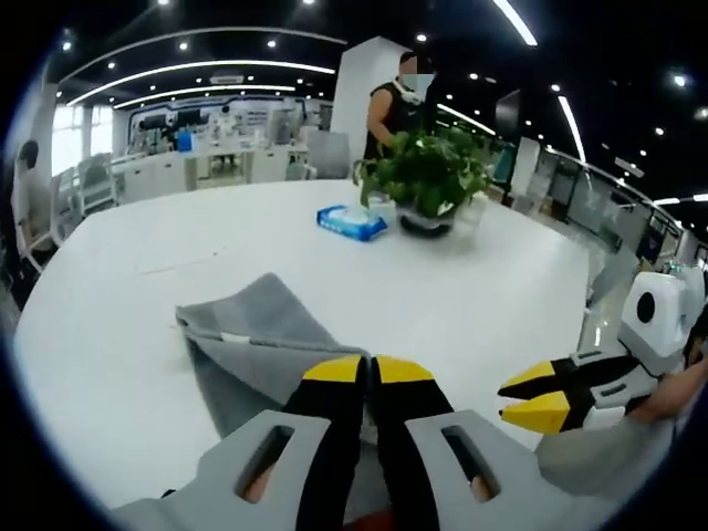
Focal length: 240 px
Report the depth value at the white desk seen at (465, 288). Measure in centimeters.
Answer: It's roughly 46 cm from the lens.
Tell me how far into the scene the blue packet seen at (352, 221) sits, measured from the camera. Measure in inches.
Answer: 23 in or so.
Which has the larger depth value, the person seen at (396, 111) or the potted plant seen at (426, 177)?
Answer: the person
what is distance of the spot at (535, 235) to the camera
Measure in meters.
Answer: Its depth is about 0.99 m.
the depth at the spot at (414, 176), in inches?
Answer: It's roughly 22 in from the lens.
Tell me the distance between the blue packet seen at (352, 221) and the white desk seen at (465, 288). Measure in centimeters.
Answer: About 31 cm, straight-line.
